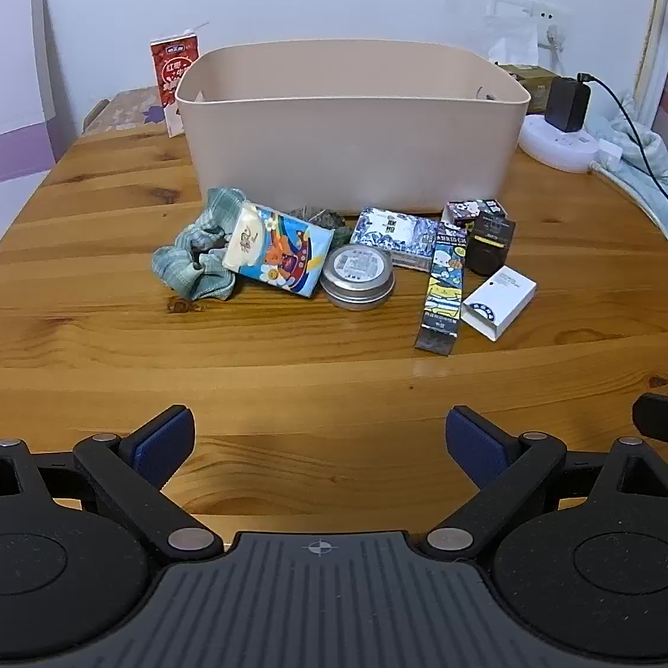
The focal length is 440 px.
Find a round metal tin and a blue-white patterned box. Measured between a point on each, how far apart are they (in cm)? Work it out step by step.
Round metal tin: pixel (357, 275), depth: about 29.6 cm
Blue-white patterned box: pixel (395, 235), depth: about 32.5 cm
Offset across the image: about 4.5 cm
Depth offset = 32.5 - 29.6 = 2.9 cm
Straight-line distance = sqrt(offset across the image^2 + depth offset^2) = sqrt(4.5^2 + 2.9^2) = 5.4 cm
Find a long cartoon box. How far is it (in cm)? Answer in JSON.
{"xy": [442, 291], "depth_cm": 28.0}
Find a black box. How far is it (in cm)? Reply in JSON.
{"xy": [489, 243], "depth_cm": 30.4}
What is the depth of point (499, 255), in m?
0.305
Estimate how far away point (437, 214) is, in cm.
37.8
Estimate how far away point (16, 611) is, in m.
0.036
